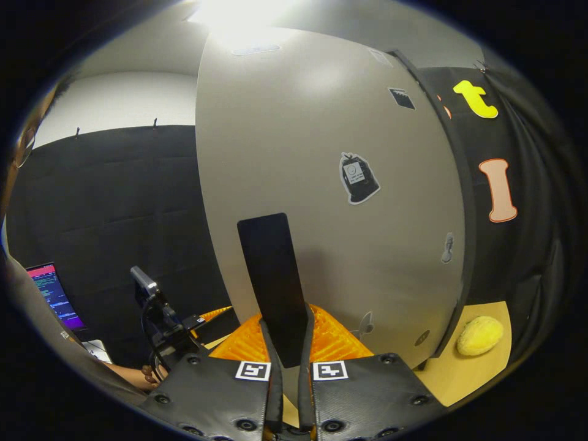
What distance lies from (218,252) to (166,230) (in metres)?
0.822

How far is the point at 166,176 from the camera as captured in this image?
2.587 feet

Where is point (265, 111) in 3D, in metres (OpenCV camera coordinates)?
(-0.024, -0.106, 0.141)

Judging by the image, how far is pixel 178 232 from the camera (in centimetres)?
80.0

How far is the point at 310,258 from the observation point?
0.472 feet

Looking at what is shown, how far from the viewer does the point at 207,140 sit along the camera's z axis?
13.3cm

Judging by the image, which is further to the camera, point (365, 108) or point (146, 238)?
point (146, 238)

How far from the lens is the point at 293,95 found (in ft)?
0.465

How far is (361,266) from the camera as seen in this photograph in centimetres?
14.7

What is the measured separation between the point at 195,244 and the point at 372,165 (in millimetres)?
908

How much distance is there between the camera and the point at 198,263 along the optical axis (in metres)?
0.843

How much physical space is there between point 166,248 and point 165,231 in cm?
9.0

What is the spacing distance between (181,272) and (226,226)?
33.27 inches

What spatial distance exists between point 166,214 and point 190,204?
139 mm

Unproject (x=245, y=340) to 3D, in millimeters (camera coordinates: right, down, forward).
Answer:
(-27, 75, 87)

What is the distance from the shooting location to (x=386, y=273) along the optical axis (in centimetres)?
14.9

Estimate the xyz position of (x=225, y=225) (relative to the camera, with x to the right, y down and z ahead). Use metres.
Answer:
(-0.049, 0.004, 0.134)

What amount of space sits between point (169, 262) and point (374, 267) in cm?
89.3

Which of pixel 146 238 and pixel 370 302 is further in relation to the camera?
pixel 146 238

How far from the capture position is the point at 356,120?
0.146m

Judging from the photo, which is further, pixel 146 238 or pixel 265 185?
pixel 146 238
